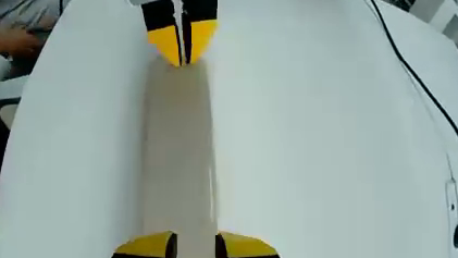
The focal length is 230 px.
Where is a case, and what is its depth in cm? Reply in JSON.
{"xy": [178, 196], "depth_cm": 17.3}
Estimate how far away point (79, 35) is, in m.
0.26
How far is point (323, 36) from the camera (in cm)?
26.7
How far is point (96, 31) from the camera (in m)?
0.26
